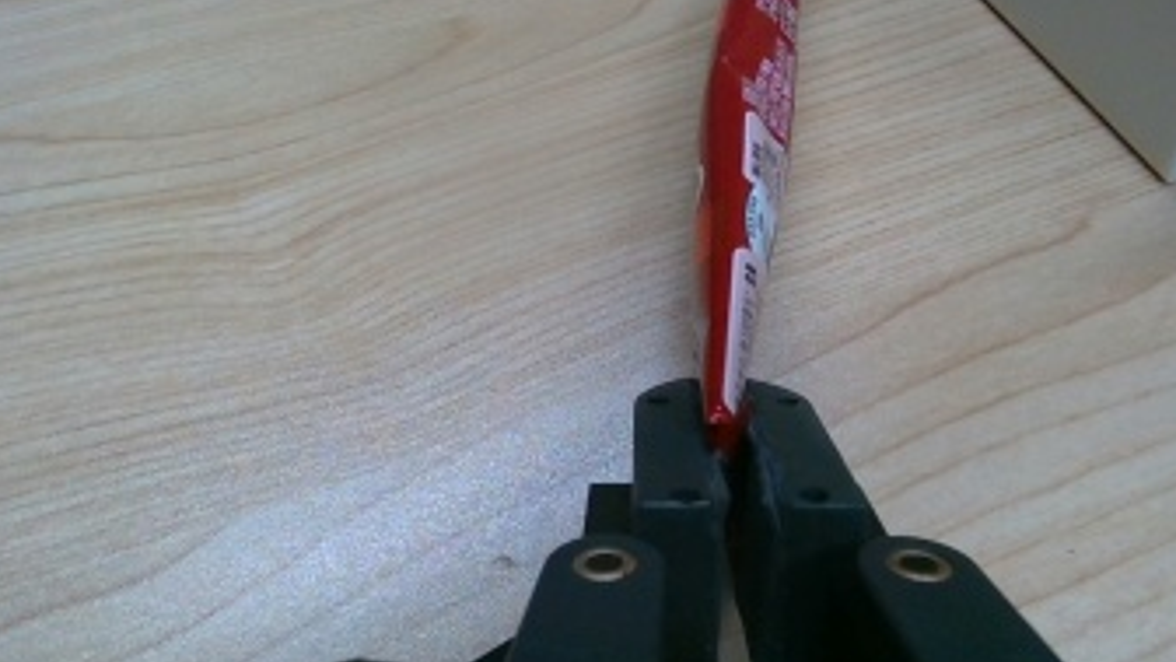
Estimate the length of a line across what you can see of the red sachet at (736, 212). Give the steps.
Actual size ≈ 1.0 cm
Endpoints: (702, 208), (779, 217)
Apparent size = √((779 − 702)² + (217 − 208)²) = 78 px
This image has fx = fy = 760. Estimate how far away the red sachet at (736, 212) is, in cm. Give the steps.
Distance = focal length × actual size / apparent size = 760 × 1.0 / 78 = 9.7 cm
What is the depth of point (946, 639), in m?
0.061
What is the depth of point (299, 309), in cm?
12.8
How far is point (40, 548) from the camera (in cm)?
10.8
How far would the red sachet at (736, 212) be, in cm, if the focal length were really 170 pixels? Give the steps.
Distance = focal length × actual size / apparent size = 170 × 1.0 / 78 = 2.2 cm
